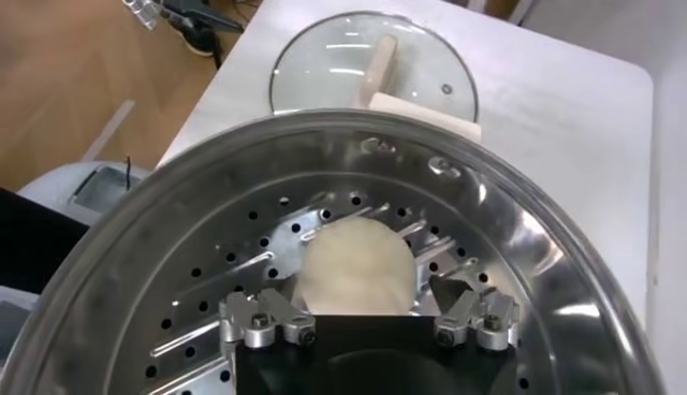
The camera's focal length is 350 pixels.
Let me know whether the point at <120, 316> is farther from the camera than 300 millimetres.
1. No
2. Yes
1
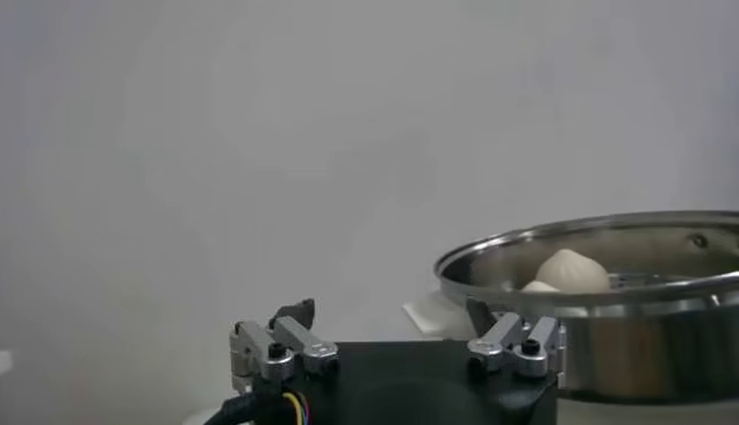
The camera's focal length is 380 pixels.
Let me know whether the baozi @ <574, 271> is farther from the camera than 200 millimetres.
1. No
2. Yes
2
